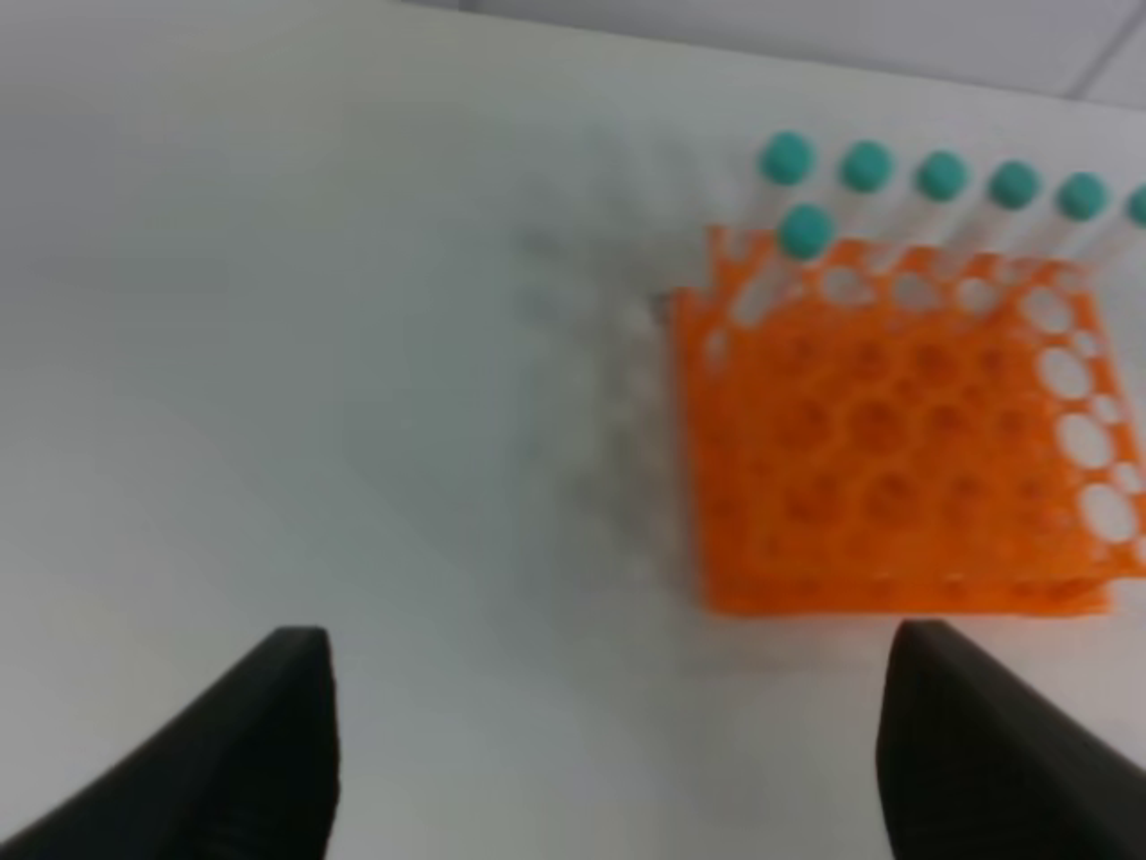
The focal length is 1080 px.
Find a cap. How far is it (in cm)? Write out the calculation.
Position in the image: (790, 156)
Edge pixels: (772, 180), (804, 137)
Size in the image = sqrt((804 - 772)^2 + (180 - 137)^2) = 54 px
Physical size: about 2.2 cm
Depth = focal length * physical size / size in the image = 1080 * 2.2 / 54 = 44.0 cm
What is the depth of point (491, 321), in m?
0.511
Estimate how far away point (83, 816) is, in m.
0.084
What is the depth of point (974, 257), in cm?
53.2
